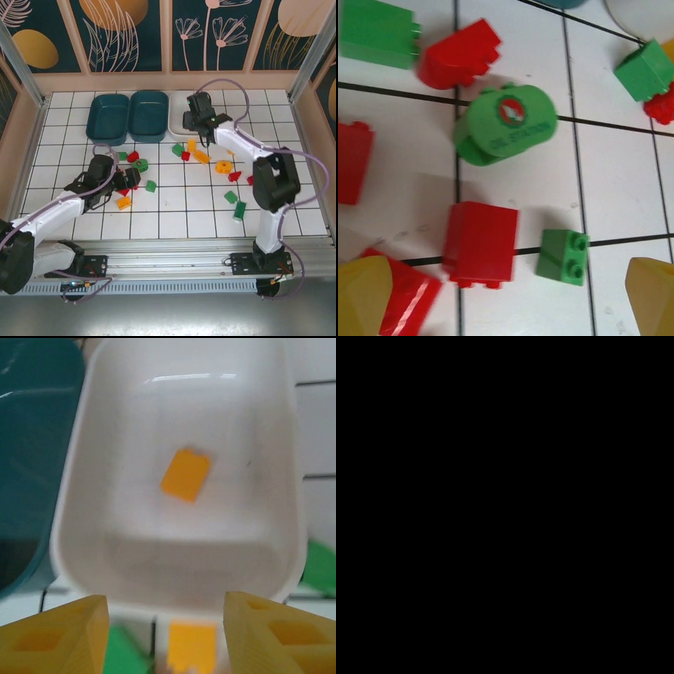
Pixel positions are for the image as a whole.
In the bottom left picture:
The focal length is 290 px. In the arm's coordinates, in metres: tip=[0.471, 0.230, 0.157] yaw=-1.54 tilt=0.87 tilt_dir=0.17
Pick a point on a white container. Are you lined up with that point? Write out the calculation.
White container: pixel (101, 435)
Where the gripper would land, going straight down: (187, 615)
Gap right in the picture ≈ -0.072 m
Gap up in the picture ≈ 0.152 m
Picture right, in the arm's axes = (cos(yaw), sin(yaw)) = (cos(-1.54), sin(-1.54)) = (0.031, -1.000)
Picture up, in the arm's axes = (-sin(yaw), cos(yaw)) = (1.000, 0.031)
Move = gap right × picture right + gap up × picture up = -0.072 × (0.031, -1.000) + 0.152 × (1.000, 0.031) = (0.150, 0.077) m
Goal = tip + move = (0.471, 0.230) + (0.150, 0.077) = (0.621, 0.307) m
Length of the move = √(0.150² + 0.077²) = 0.169 m
Lined up (within 0.02 m)? 0.169 ≥ 0.02, so no
